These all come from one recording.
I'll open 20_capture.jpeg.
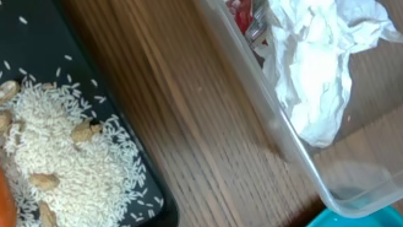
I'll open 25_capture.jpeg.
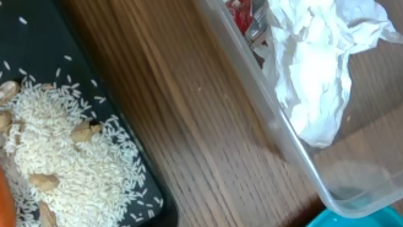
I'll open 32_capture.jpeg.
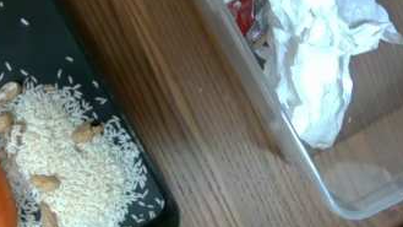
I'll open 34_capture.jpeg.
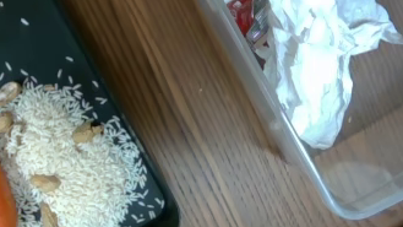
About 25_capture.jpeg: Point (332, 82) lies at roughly 293 millimeters from the camera.
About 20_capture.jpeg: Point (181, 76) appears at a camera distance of 311 millimeters.
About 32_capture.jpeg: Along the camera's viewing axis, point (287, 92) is 283 millimeters out.
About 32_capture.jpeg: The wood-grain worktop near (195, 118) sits 316 millimeters from the camera.
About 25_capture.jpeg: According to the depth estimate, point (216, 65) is 314 millimeters from the camera.
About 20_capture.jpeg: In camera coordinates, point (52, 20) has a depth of 295 millimeters.
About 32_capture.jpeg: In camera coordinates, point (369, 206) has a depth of 231 millimeters.
